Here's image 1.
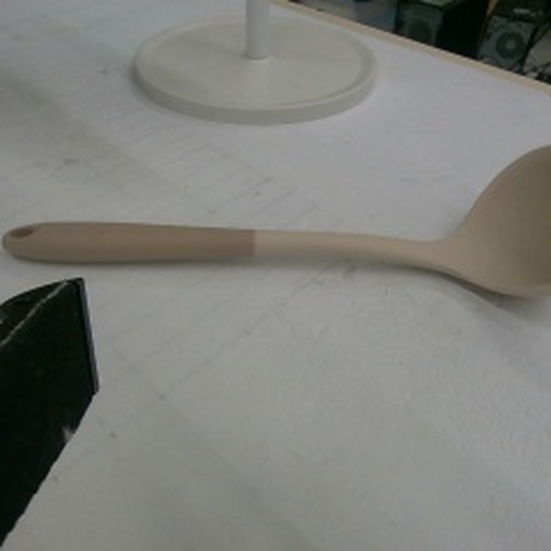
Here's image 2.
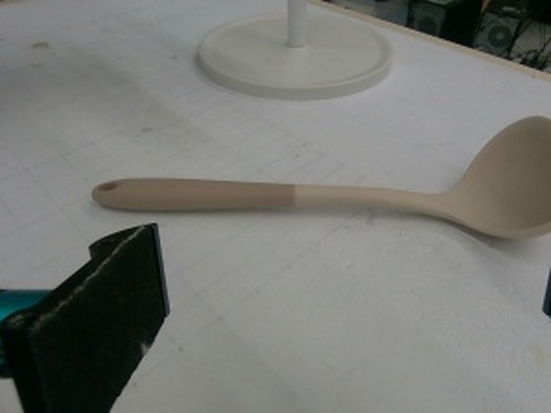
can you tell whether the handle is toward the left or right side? Left
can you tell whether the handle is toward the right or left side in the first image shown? Left
